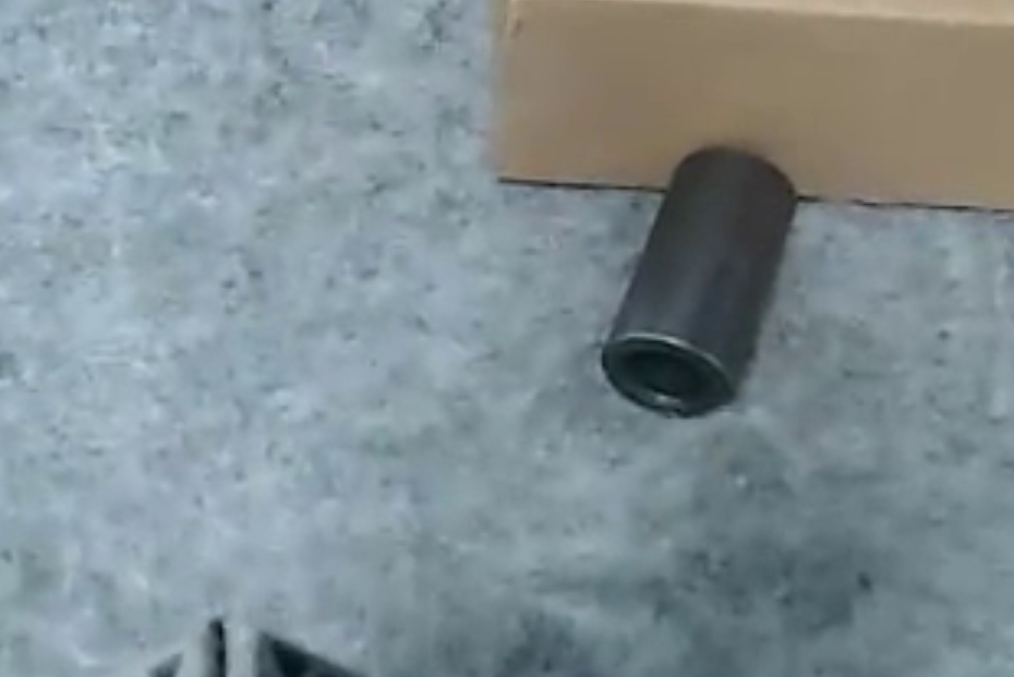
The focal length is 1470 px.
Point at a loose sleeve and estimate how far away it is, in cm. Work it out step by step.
Position in the image: (701, 279)
Opposite edges: (654, 409), (756, 158)
Size in pixels = √((756 - 654)² + (409 - 158)²) = 271 px
Physical size ≈ 3.8 cm
Depth = focal length · physical size / size in pixels = 1470 · 3.8 / 271 = 20.6 cm
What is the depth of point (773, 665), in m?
0.180
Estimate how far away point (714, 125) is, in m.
0.201
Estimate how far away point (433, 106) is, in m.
0.218
